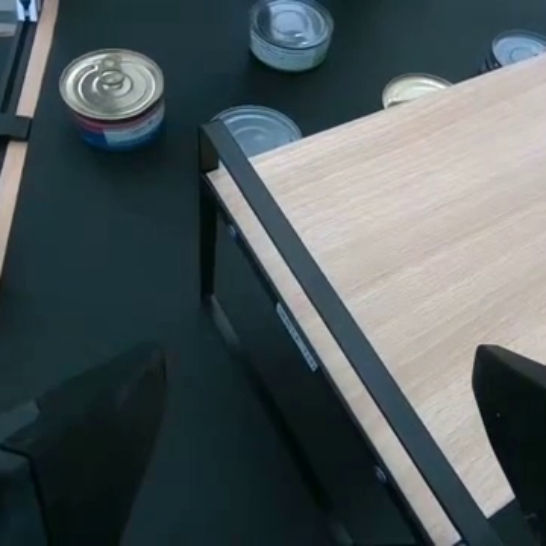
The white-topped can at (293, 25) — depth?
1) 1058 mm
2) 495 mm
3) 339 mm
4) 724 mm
2
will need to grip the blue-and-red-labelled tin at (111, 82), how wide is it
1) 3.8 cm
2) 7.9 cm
2
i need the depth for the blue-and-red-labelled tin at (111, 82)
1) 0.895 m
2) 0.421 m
2
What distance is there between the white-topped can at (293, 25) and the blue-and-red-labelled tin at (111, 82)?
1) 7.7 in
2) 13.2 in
1
